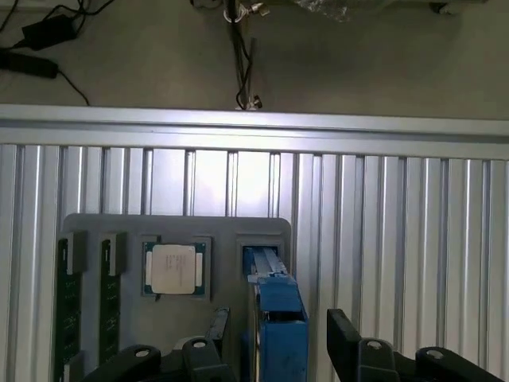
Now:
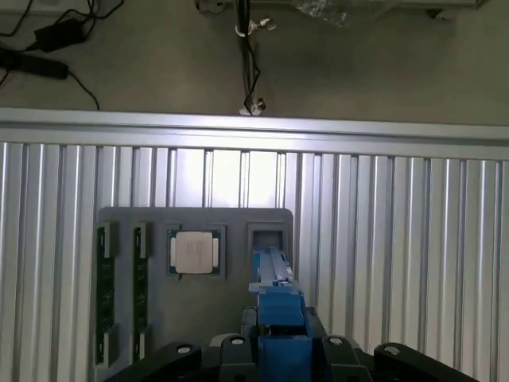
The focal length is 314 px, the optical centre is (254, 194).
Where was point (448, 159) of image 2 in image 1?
[469, 160]
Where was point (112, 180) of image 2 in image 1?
[79, 185]
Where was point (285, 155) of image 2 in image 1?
[279, 156]
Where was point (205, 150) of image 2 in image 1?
[186, 150]
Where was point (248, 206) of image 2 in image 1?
[237, 215]
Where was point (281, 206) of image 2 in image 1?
[275, 215]
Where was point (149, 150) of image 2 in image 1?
[121, 150]
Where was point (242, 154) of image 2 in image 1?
[229, 155]
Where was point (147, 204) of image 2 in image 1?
[119, 212]
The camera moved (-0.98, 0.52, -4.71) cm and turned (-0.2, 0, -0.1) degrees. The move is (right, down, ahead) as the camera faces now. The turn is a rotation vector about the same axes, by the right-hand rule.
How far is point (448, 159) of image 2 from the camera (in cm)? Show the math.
In image 1: (469, 160)
Lens distortion: small
With the camera's turn undone = (469, 160) rotated by (0.2, 0, 0.1) degrees = (469, 159)
Parallax in x = 469 - 448 = 21 px
Pixels from centre = 469 - 254 = 215 px
Depth = (focal length * move right - pixels from centre * move ahead) / parallax = (314 * (-0.98) - 215 * (-4.71)) / 21 = (-307.72 - (-1012.65)) / 21 = 704.93 / 21 = 33.6 cm
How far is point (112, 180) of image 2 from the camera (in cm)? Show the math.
In image 1: (79, 185)
Lens distortion: small
With the camera's turn undone = (79, 185) rotated by (0.2, 0, 0.1) degrees = (79, 184)
Parallax in x = 79 - 112 = -33 px
Pixels from centre = 79 - 254 = -175 px
Depth = (focal length * move right - pixels from centre * move ahead) / parallax = (314 * (-0.98) - (-175) * (-4.71)) / (-33) = (-307.72 - 824.25) / (-33) = -1131.97 / (-33) = 34.3 cm
